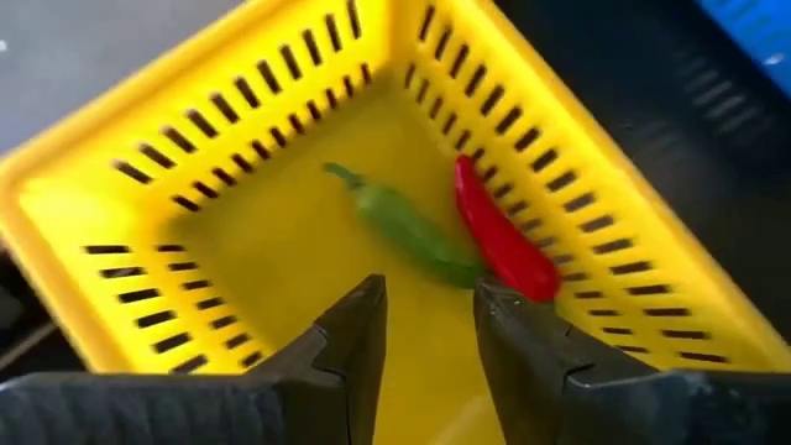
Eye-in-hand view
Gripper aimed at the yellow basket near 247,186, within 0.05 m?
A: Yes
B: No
B
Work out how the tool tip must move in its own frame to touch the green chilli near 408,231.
0.007 m to the left, 0.008 m up, 0.027 m forward.
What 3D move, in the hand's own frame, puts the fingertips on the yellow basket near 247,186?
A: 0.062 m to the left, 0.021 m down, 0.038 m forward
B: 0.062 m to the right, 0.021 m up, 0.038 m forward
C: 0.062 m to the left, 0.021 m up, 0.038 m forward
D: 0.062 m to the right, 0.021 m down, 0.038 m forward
C
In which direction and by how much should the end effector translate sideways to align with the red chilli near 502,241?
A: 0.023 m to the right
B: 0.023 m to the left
A
